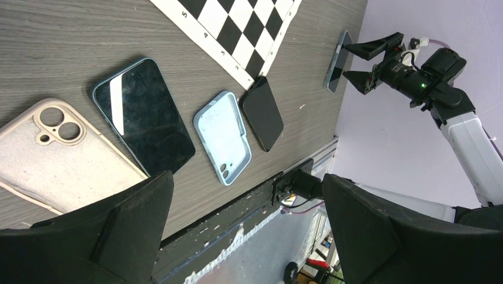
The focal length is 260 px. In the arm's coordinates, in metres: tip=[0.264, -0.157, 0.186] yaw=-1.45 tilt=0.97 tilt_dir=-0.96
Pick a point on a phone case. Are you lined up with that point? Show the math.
Phone case: pixel (61, 173)
Going straight down, the gripper lands at: (108, 113)
Error right in the picture ≈ -0.051 m
Error up in the picture ≈ -0.043 m
Picture right, in the arm's axes = (cos(yaw), sin(yaw)) = (cos(-1.45), sin(-1.45)) = (0.121, -0.993)
Picture up, in the arm's axes = (-sin(yaw), cos(yaw)) = (0.993, 0.121)
Move = error right × picture right + error up × picture up = -0.051 × (0.121, -0.993) + (-0.043) × (0.993, 0.121) = (-0.049, 0.045) m
Goal = tip + move = (0.264, -0.157) + (-0.049, 0.045) = (0.215, -0.112) m
Distance to move = √((-0.049)² + 0.045²) = 0.067 m
Lined up (within 0.02 m)? 0.067 ≥ 0.02, so no
